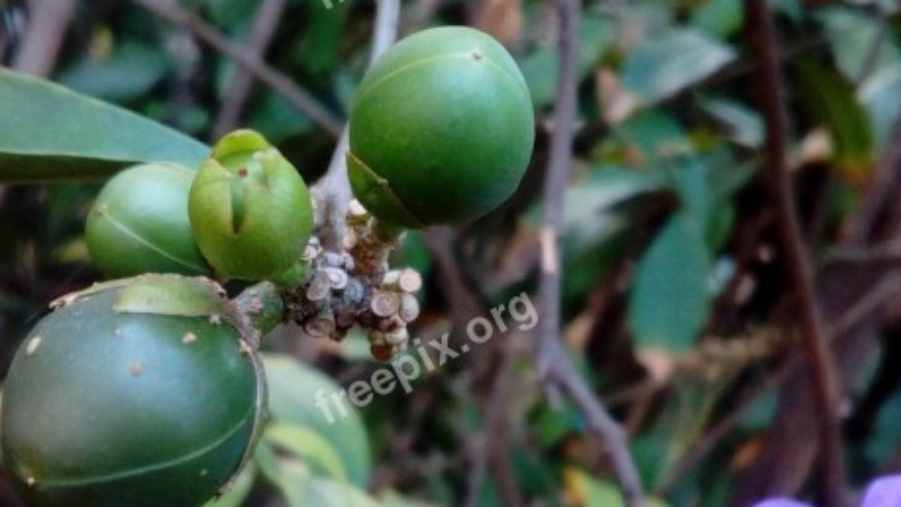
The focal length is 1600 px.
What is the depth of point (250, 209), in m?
0.122
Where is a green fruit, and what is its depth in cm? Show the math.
Location: (128, 411)
Opposite edges: (14, 484), (240, 337)
Apparent size = sqrt((240 - 14)**2 + (484 - 337)**2) = 270 px
Real size ~ 2.1 cm
Distance from the camera = focal length * real size / apparent size = 1600 * 2.1 / 270 = 12.4 cm
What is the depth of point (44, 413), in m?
0.121
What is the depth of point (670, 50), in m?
0.308
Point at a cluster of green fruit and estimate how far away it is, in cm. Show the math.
Location: (236, 217)
Opposite edges: (16, 488), (499, 44)
Apparent size = sqrt((499 - 16)**2 + (488 - 44)**2) = 656 px
Real size ~ 5.1 cm
Distance from the camera = focal length * real size / apparent size = 1600 * 5.1 / 656 = 12.4 cm
